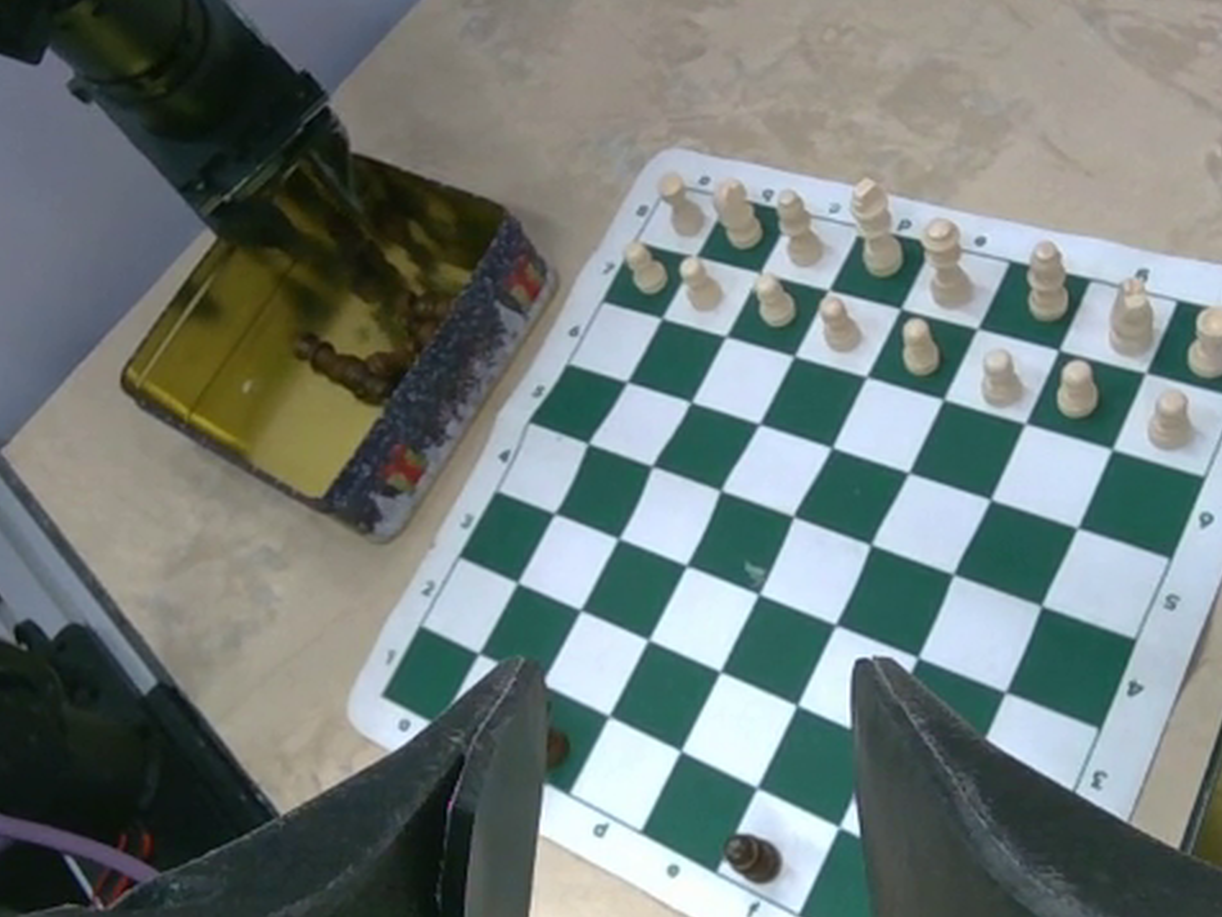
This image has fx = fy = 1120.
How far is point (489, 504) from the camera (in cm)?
54.0
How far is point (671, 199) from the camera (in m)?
0.542
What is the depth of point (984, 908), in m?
0.078
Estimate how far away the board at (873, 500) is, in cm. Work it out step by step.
True size ≈ 33.2 cm
Opposite edges: (661, 898), (1020, 228)
Apparent size = √((1020 − 661)² + (898 − 228)²) = 760 px
Depth = focal length × true size / apparent size = 1120 × 33.2 / 760 = 48.9 cm
